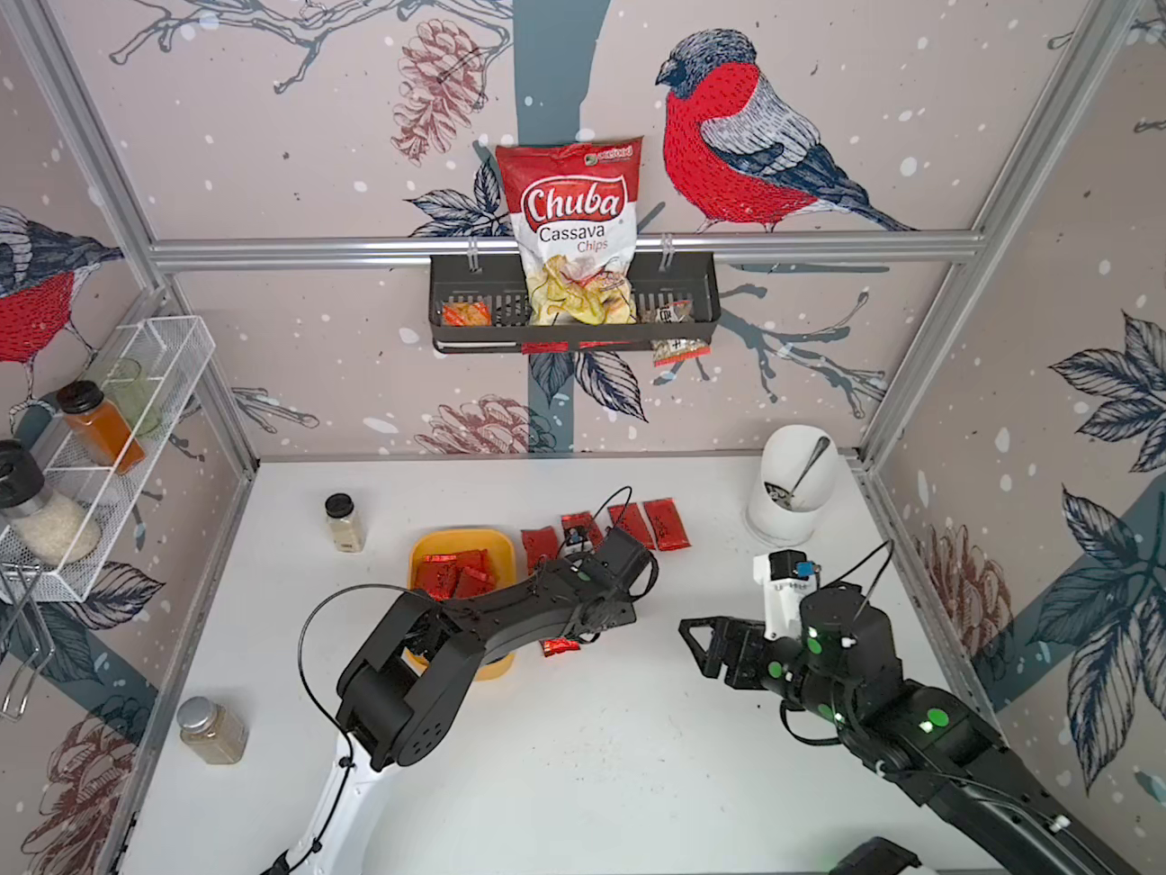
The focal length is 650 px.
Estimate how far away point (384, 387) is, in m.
1.16
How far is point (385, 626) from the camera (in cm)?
57.4
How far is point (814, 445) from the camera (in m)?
1.03
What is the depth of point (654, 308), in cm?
94.0
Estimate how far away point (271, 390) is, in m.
1.17
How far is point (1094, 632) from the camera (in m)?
0.79
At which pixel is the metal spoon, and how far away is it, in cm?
(784, 498), 110.2 cm
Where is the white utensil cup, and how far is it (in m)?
(795, 480), 1.054 m
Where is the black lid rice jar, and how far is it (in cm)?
(61, 534), 66.2 cm
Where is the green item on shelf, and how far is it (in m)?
(131, 393), 0.768 m
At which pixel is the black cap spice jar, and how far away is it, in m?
(346, 527), 1.044 m
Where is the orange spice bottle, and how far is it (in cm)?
(103, 434), 74.6 cm
